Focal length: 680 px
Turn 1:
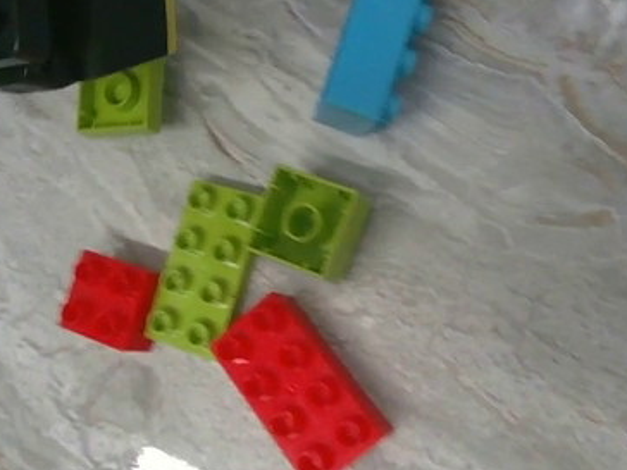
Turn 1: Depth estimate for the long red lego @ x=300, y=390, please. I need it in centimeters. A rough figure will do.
23 cm.
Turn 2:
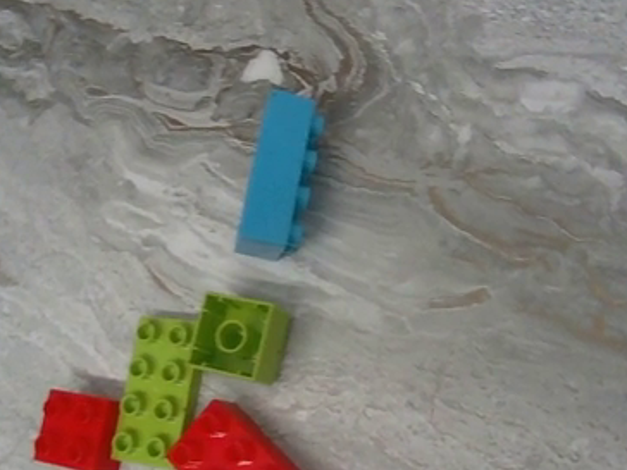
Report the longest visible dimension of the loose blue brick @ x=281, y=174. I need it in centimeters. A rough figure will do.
7 cm.
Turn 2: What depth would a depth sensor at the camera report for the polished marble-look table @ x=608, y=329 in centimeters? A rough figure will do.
25 cm.
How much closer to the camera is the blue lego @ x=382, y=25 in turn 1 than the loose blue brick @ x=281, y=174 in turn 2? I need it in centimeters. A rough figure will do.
5 cm.
